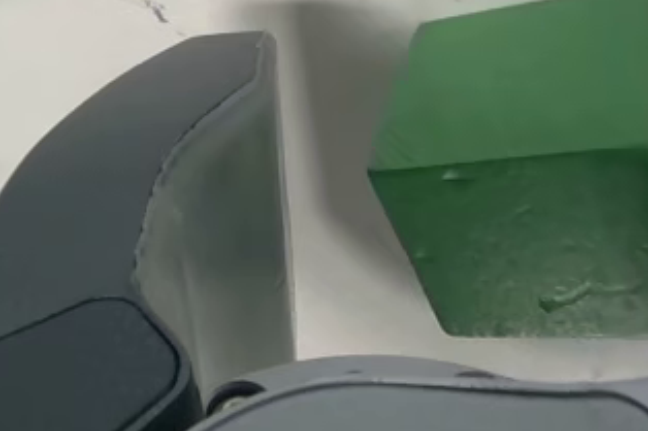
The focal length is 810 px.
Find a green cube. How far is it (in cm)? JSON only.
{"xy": [527, 174], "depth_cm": 11.0}
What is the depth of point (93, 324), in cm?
7.3
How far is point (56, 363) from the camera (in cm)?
7.0
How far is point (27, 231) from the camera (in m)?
0.085
